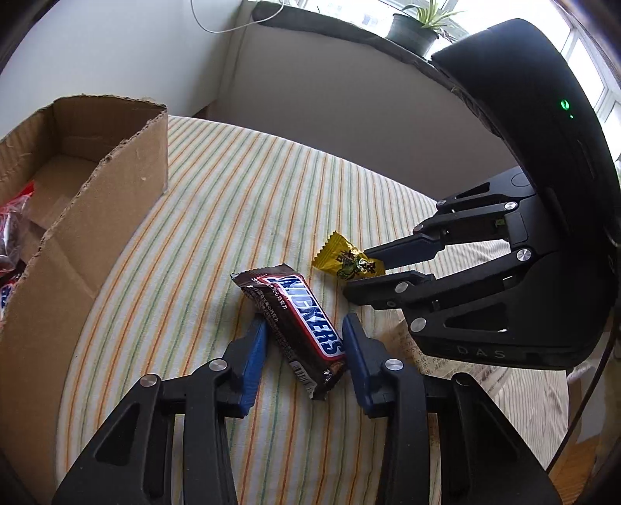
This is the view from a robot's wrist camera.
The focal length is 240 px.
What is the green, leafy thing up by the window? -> It is a potted plant.
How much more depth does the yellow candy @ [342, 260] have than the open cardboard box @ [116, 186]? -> The yellow candy @ [342, 260] is farther by 7.2 cm.
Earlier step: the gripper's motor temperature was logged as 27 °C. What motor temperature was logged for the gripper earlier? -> 27 °C
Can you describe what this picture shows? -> Black robot grippers with blue fingertips are reaching for wrapped sweets on a striped cloth, beside an open cardboard box.
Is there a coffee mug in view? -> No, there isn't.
